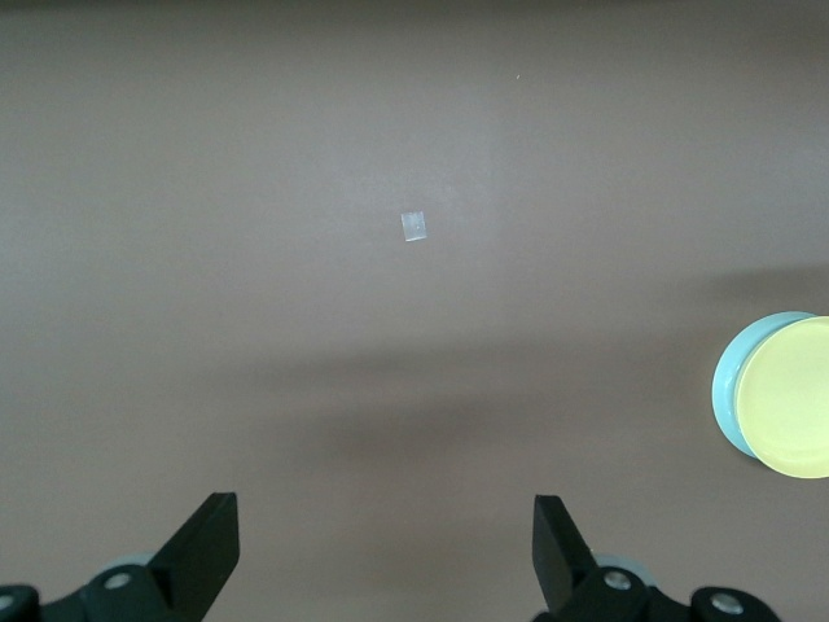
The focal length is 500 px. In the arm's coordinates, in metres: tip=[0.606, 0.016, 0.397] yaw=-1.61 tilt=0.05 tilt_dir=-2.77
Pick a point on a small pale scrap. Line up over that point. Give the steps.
Small pale scrap: at (412, 219)
Spot straight below the gripper: (402, 324)
Offset right in the picture ≈ 0.013 m
Offset up in the picture ≈ 0.116 m
Picture right, in the arm's axes = (cos(yaw), sin(yaw)) = (cos(-1.61), sin(-1.61)) = (-0.039, -0.999)
Picture up, in the arm's axes = (-sin(yaw), cos(yaw)) = (0.999, -0.039)
Move = offset right · picture right + offset up · picture up = 0.013 · (-0.039, -0.999) + 0.116 · (0.999, -0.039) = (0.115, -0.018) m
Goal = tip + move = (0.606, 0.016) + (0.115, -0.018) = (0.721, -0.002) m
Length of the move = √(0.115² + (-0.018)²) = 0.116 m
Already lined up (within 0.02 m)? 0.116 ≥ 0.02, so no
